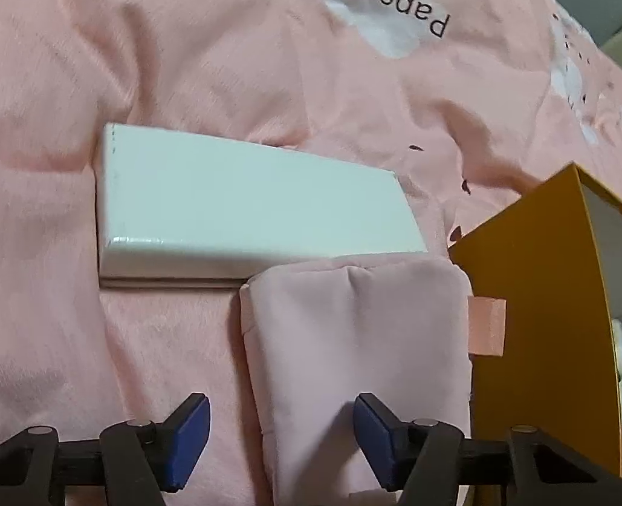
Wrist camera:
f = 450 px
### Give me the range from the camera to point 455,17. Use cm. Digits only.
35.8

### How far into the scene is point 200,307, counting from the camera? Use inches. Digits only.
6.6

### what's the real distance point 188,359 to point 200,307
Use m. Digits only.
0.021

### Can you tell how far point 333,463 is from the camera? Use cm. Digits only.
13.7

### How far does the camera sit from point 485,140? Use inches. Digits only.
13.4

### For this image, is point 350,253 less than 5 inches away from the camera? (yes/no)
No

